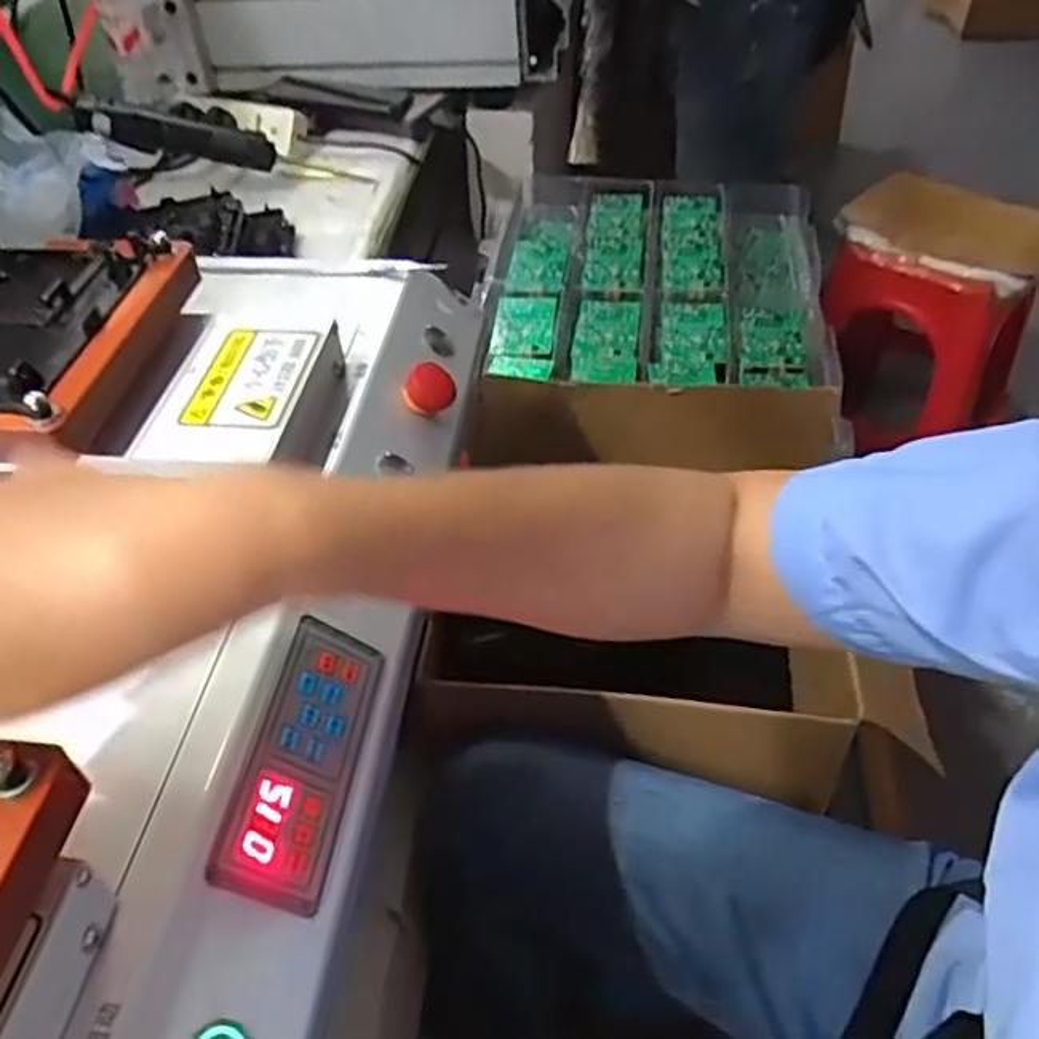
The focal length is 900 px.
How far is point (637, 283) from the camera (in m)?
0.922
